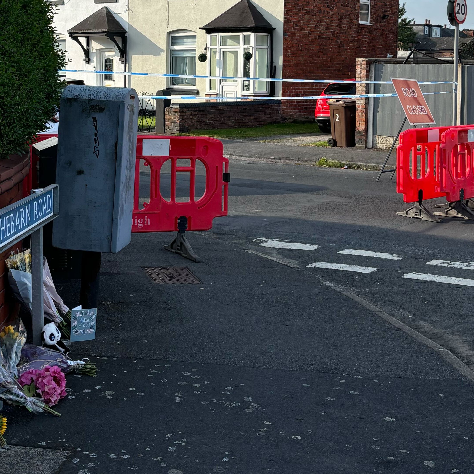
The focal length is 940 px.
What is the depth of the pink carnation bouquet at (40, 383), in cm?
503.1
